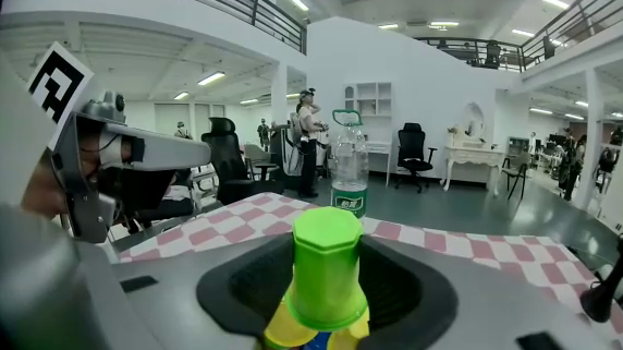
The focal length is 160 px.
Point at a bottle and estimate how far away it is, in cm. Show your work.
Position in the image: (349, 168)
Endpoints: (329, 163), (367, 163)
Size in the image = 367 - 329 = 38 px
Physical size ≈ 8.6 cm
Distance = focal length · physical size / size in the image = 160 · 8.6 / 38 = 36.2 cm
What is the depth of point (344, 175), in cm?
35.4
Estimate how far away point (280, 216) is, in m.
0.530
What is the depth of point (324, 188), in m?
2.780
